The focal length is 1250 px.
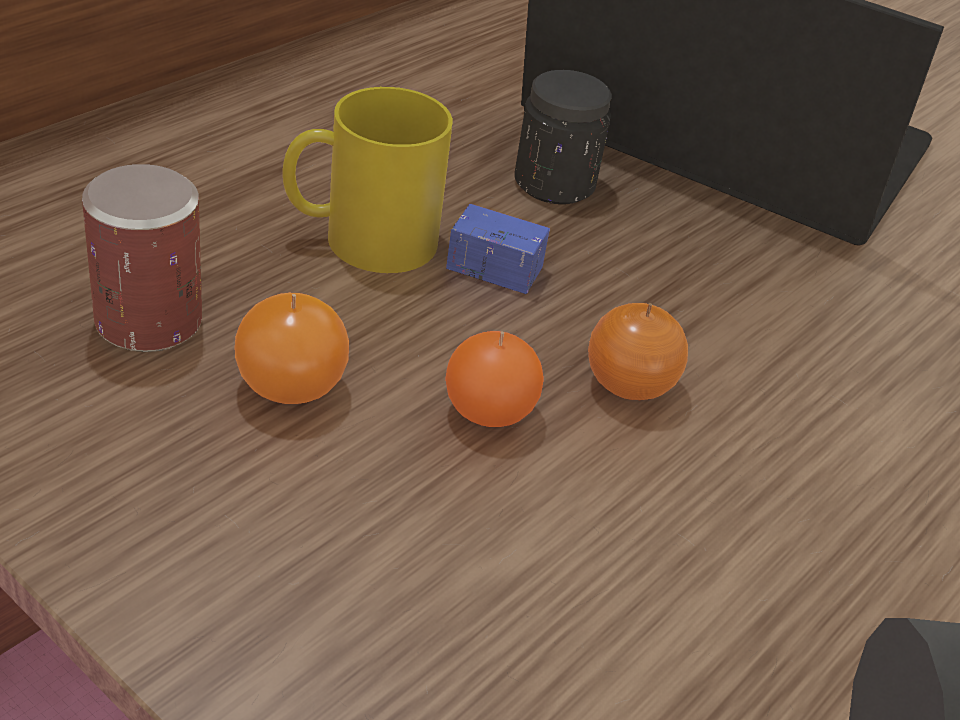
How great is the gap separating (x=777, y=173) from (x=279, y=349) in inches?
19.53

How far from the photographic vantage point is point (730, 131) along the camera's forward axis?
1.070m

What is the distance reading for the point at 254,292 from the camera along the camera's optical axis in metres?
0.929

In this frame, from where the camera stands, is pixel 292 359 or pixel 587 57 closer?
pixel 292 359

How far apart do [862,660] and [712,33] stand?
25.10 inches

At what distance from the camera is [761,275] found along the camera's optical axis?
1027mm

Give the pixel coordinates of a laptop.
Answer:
(755, 95)

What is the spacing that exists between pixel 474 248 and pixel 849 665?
1.352 feet

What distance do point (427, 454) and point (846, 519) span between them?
279 mm

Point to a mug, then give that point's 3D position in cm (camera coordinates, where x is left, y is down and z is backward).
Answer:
(381, 178), at (7.2, -13.2, -91.2)

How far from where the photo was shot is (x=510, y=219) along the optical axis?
975 mm

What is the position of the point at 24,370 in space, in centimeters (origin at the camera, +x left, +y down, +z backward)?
(30.4, 0.7, -83.6)

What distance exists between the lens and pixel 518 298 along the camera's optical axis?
0.963 meters

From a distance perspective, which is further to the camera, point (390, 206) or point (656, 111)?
point (656, 111)

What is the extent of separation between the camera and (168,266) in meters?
0.821

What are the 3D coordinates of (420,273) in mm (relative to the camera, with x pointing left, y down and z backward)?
(46, -67, -972)

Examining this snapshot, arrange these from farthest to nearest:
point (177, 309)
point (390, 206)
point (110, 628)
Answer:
point (390, 206), point (177, 309), point (110, 628)

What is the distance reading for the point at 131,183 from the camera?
0.824m

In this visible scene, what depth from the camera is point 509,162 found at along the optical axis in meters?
1.114
